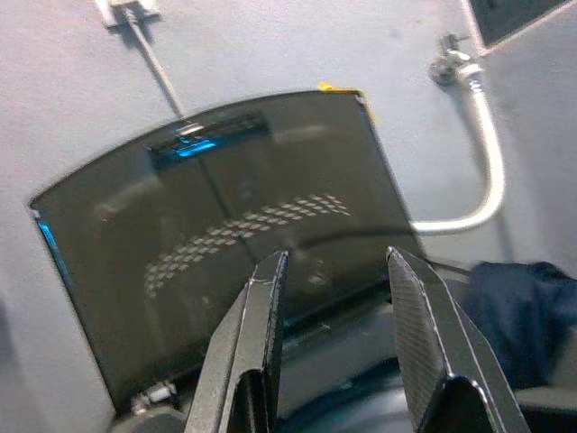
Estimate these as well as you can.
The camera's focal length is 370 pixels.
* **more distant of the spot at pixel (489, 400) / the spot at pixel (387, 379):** the spot at pixel (387, 379)
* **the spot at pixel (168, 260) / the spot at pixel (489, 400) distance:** 40.4 cm
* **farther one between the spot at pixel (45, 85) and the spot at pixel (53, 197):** the spot at pixel (45, 85)
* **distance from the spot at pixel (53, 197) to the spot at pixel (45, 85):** 25.9 cm
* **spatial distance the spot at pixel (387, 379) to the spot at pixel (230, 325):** 41.3 cm
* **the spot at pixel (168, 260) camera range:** 42.5 cm
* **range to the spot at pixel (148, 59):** 59.1 cm
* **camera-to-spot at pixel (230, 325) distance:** 7.8 cm
